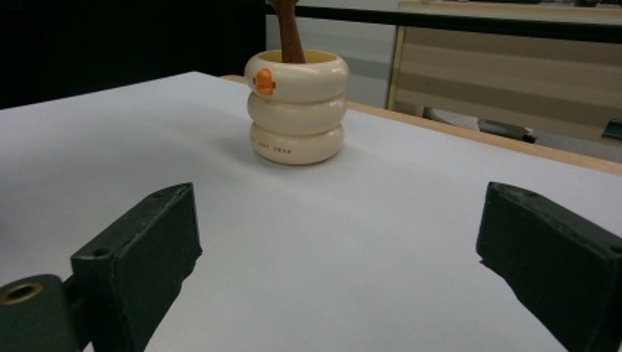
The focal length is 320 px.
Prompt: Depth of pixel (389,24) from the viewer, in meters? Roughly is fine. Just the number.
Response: 1.09

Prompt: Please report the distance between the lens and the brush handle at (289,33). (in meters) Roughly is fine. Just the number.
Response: 0.31

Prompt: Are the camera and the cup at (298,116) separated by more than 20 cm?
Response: yes

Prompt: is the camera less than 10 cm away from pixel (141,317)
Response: yes

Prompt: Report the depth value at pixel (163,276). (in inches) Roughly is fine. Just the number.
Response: 3

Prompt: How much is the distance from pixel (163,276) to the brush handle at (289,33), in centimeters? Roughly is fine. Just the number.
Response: 29

